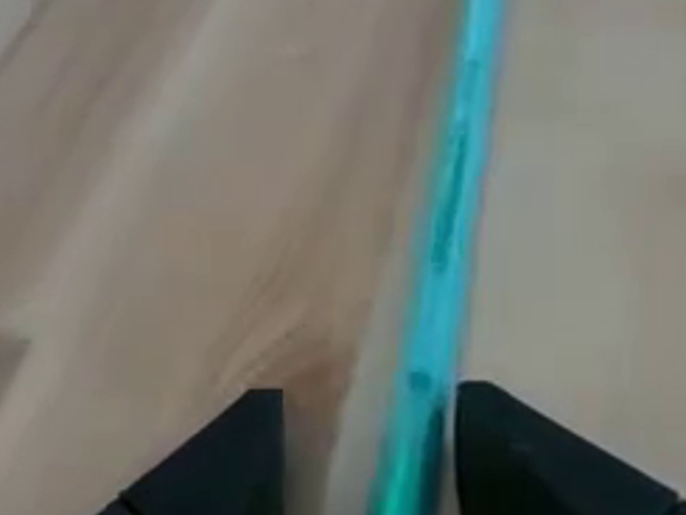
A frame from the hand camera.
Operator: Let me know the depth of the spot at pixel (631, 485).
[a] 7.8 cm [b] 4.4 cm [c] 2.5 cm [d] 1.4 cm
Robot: a
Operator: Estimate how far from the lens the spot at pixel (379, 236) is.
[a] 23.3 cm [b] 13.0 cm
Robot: b
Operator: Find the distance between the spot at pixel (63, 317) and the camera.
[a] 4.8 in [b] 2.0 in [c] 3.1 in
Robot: a
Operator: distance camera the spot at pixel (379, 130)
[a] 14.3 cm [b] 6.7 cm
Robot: a
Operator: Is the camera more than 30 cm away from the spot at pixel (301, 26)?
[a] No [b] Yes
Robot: a
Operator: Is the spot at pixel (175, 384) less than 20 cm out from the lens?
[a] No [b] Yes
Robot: b
